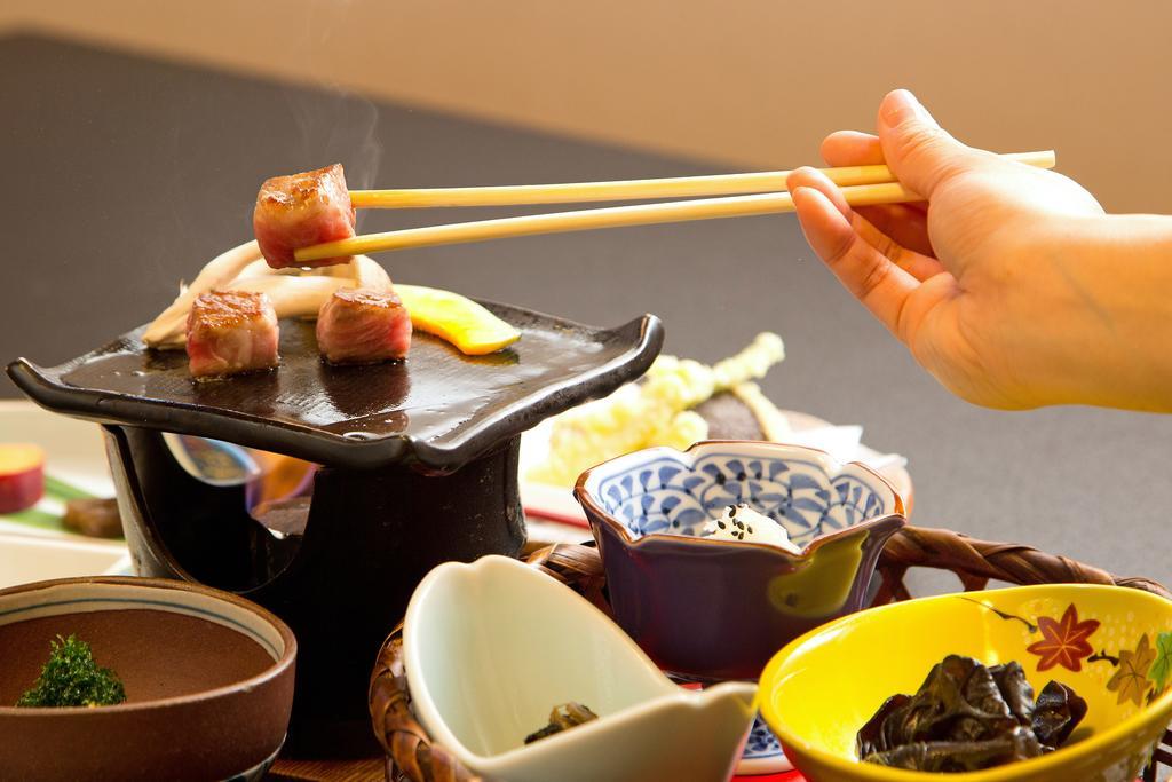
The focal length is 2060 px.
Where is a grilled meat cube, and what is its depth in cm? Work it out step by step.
Position in the image: (302, 214)
Edges: (256, 243), (345, 187)
Size in pixels = sqrt((345 - 256)^2 + (243 - 187)^2) = 105 px
True size: about 2.9 cm
Distance from the camera = focal length * true size / size in pixels = 2060 * 2.9 / 105 = 56.9 cm
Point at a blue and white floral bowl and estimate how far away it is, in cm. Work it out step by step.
Position in the image: (734, 577)
Edges: (602, 563), (902, 526)
Size in pixels = sqrt((902 - 602)^2 + (563 - 526)^2) = 302 px
True size: about 7.6 cm
Distance from the camera = focal length * true size / size in pixels = 2060 * 7.6 / 302 = 51.8 cm
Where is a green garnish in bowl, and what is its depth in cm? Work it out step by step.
Position in the image: (74, 679)
Edges: (38, 677), (120, 681)
Size in pixels = sqrt((120 - 38)^2 + (681 - 677)^2) = 82 px
True size: about 2.0 cm
Distance from the camera = focal length * true size / size in pixels = 2060 * 2.0 / 82 = 50.2 cm
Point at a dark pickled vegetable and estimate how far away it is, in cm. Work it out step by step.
Position in the image: (971, 720)
Edges: (856, 739), (1085, 703)
Size in pixels = sqrt((1085 - 856)^2 + (739 - 703)^2) = 232 px
True size: about 5.3 cm
Distance from the camera = focal length * true size / size in pixels = 2060 * 5.3 / 232 = 47.1 cm
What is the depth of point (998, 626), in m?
0.512
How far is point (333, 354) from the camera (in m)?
0.551
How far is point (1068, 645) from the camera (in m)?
0.504
